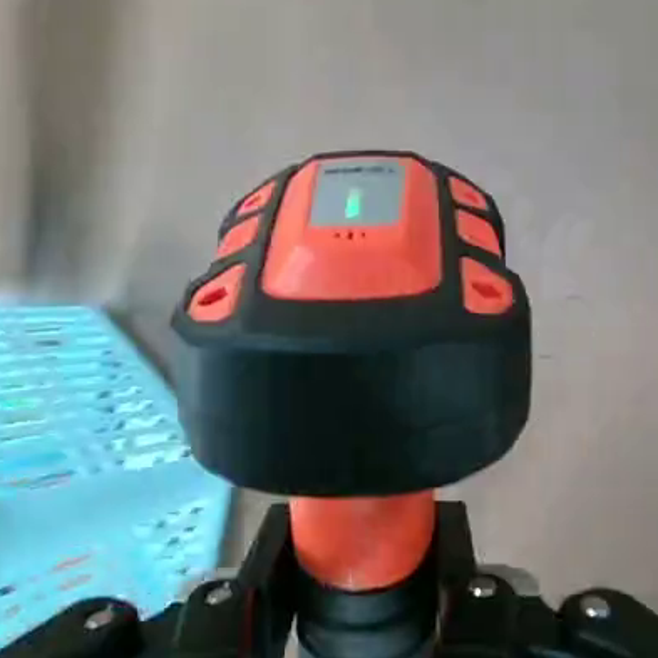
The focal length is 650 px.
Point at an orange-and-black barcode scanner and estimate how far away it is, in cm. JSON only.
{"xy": [355, 325], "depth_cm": 11.0}
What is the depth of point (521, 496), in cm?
28.1
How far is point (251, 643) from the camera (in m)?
0.104
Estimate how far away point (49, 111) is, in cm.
63.2
